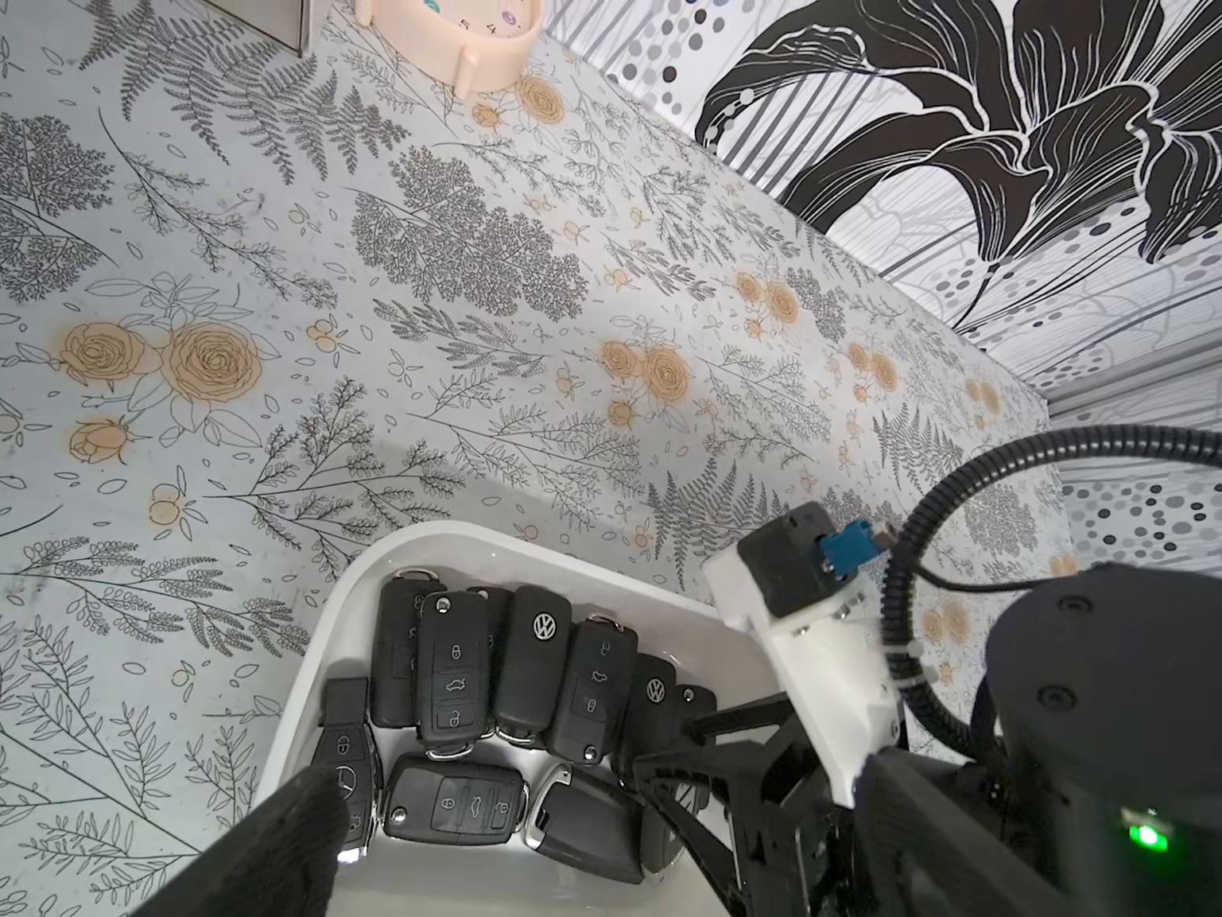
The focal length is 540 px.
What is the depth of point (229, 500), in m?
0.253
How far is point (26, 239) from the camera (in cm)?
24.0
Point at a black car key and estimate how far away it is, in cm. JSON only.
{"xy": [452, 803], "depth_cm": 25.2}
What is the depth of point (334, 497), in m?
0.276
